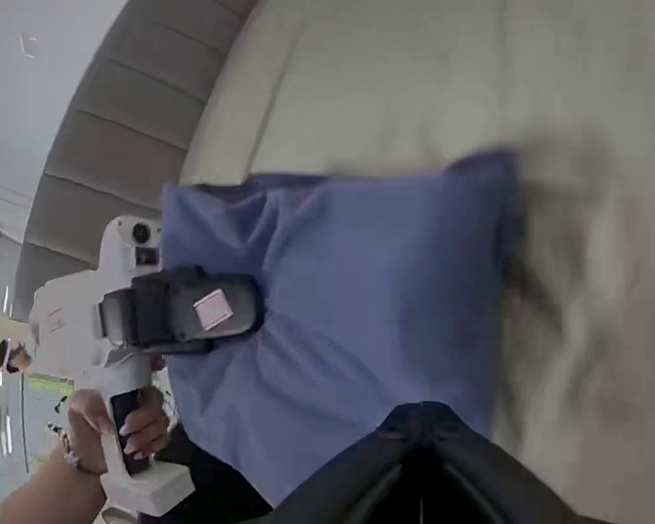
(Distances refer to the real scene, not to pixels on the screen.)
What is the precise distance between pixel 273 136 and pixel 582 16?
324 mm

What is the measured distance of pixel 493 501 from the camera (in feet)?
0.169

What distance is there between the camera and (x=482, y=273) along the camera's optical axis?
0.143m

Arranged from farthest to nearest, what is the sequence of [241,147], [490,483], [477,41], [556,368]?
[241,147] > [477,41] > [556,368] > [490,483]

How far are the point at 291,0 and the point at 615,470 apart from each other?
0.744 m

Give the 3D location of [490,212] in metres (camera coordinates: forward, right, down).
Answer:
(0.143, 0.068, -0.021)

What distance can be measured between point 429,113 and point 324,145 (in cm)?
11.1

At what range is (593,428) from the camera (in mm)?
98

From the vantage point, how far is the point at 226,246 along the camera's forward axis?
0.813 feet

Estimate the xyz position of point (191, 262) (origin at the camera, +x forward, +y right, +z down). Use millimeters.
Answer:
(253, -98, 0)

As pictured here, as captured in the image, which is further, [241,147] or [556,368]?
[241,147]

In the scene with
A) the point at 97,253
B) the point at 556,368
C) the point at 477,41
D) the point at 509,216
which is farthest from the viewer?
the point at 97,253

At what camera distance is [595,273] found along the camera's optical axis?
4.32 inches

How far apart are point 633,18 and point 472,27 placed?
4.09 inches

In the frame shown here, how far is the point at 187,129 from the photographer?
2.902 ft

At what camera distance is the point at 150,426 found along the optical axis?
0.296m

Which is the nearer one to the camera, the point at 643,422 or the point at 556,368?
the point at 643,422

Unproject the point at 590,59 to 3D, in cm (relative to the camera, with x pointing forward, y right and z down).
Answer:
(12.1, 11.6, -9.7)

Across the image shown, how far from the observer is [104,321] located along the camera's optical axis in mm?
229

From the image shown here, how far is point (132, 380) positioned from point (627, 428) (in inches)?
13.11

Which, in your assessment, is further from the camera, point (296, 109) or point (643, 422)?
point (296, 109)

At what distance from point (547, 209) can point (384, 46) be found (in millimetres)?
205

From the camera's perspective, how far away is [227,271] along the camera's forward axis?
0.809 feet
